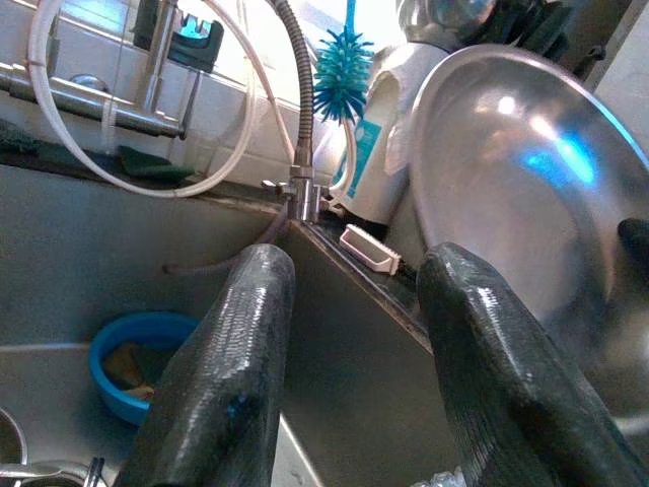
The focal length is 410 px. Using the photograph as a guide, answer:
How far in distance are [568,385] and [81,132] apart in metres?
0.47

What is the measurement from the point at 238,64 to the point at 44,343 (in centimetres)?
40.2

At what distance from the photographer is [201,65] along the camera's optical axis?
0.47 m

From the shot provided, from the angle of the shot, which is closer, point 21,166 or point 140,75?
point 21,166

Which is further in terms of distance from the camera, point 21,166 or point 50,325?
point 50,325

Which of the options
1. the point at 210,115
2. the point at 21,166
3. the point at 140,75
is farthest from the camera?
the point at 210,115

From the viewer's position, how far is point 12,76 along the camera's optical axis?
1.158 feet

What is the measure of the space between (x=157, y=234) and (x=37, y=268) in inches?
4.85

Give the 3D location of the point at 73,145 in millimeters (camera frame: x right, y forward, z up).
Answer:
(-238, 377, 91)

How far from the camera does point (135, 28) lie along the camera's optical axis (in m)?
0.42

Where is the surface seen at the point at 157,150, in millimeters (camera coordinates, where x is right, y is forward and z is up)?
(-199, 476, 109)

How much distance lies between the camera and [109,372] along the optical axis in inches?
17.33

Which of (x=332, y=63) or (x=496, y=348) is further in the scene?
(x=332, y=63)

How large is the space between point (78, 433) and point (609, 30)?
28.65 inches

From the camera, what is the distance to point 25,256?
1.337ft

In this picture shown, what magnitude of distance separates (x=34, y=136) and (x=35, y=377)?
250 millimetres

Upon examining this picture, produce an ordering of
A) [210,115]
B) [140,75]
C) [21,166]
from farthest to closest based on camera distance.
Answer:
[210,115]
[140,75]
[21,166]

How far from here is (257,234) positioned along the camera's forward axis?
54.7 centimetres

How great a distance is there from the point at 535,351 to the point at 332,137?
0.55m

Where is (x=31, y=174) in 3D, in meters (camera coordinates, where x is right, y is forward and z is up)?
(-0.278, 0.379, 0.065)

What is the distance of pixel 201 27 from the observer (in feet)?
1.50

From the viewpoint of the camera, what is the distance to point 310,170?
37.6 cm

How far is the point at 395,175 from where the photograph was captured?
20.20 inches
